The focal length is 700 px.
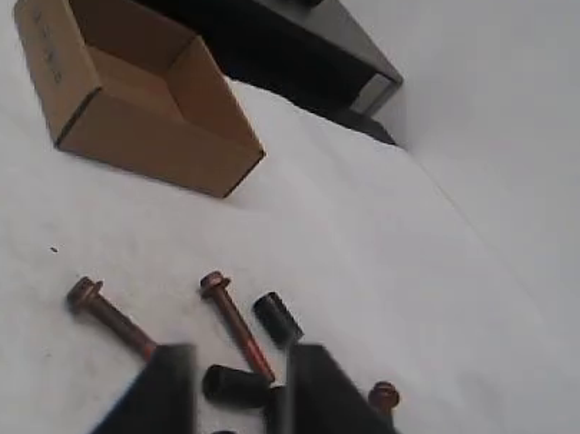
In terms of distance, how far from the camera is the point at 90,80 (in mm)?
425

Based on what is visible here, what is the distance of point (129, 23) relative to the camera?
57.2 centimetres

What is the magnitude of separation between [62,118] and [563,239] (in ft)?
2.164

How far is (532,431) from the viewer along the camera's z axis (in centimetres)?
63.7

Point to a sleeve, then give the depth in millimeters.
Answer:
[237,387], 382 millimeters

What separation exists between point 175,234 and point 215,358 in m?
0.100

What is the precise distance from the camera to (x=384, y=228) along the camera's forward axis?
0.756 meters

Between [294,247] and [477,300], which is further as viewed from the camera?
[477,300]

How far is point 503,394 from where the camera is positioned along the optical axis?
655mm

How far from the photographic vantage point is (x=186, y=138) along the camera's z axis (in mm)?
479

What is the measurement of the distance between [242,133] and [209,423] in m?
0.253

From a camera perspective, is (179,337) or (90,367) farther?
(179,337)

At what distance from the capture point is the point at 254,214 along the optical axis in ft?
1.875

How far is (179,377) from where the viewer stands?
4.01 inches

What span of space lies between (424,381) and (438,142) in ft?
1.722

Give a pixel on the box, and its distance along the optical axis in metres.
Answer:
(66, 59), 0.450 metres

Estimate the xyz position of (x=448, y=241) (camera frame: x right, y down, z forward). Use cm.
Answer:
(19.1, 2.9, 87.3)

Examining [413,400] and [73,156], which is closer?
[73,156]

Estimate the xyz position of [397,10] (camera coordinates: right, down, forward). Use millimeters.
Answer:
(165, -320, 1104)
